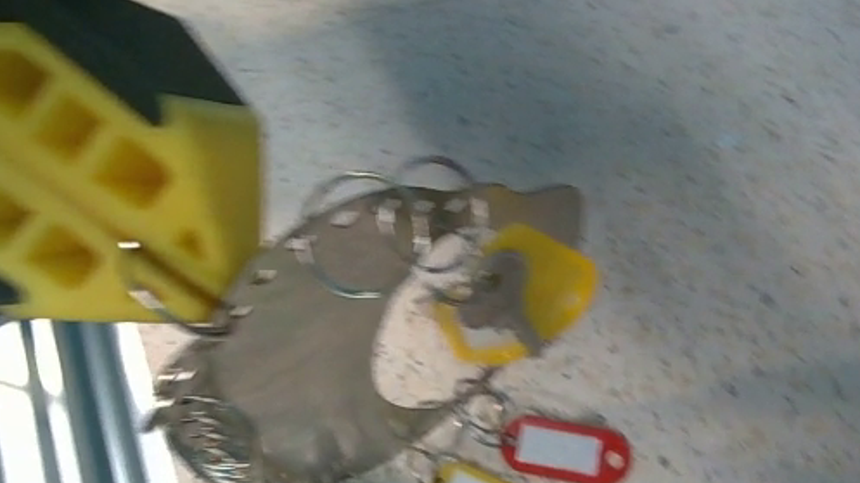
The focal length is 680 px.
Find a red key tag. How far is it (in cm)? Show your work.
Location: (559, 450)
Opposite edges: (501, 441), (630, 462)
Apparent span = √((630 − 501)² + (462 − 441)²) = 131 px
Physical span ≈ 4.8 cm
Distance = focal length × physical span / apparent span = 680 × 4.8 / 131 = 24.9 cm
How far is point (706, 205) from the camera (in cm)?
27.8
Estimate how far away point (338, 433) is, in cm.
16.0
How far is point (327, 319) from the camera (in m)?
0.135
